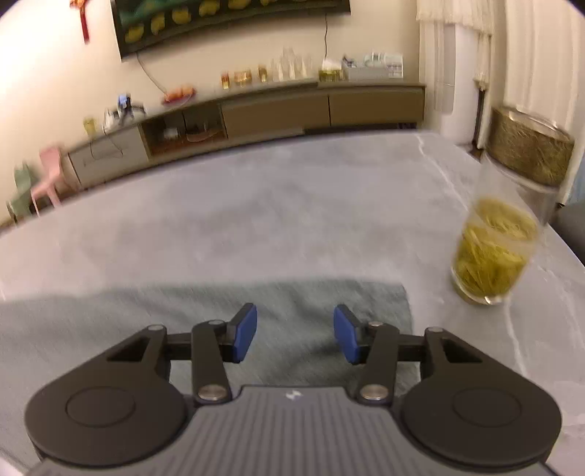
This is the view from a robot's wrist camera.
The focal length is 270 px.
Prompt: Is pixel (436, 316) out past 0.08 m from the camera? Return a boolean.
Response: true

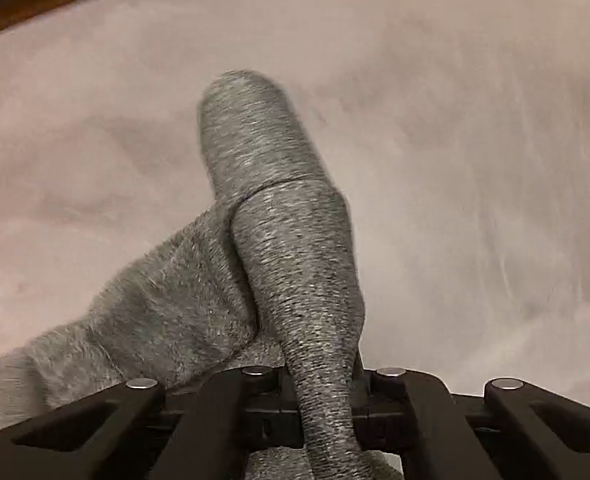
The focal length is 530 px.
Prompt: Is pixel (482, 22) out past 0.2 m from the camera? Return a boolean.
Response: true

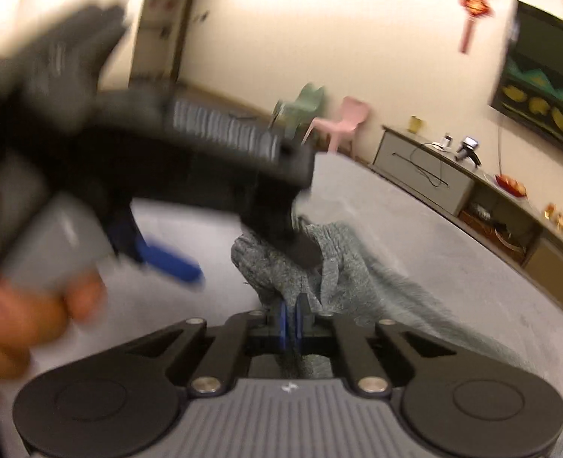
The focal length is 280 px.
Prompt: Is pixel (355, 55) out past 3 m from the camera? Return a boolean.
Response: false

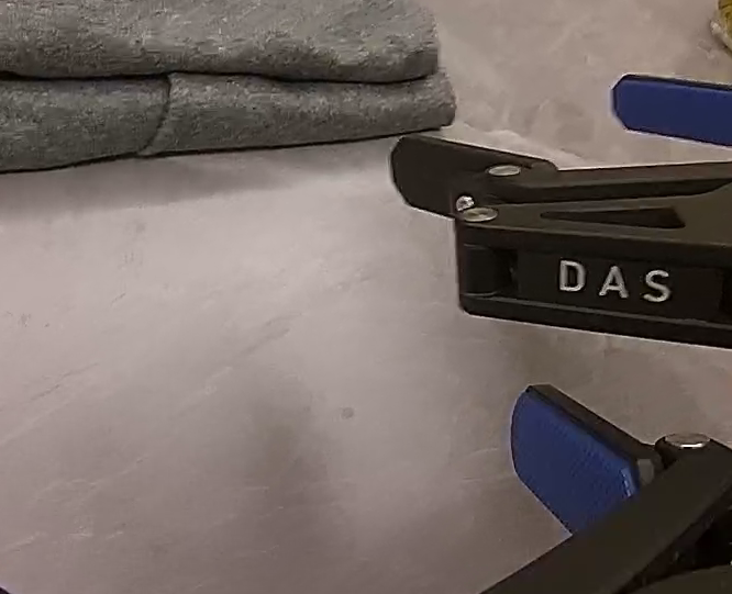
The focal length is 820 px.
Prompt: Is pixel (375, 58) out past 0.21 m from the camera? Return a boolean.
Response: true

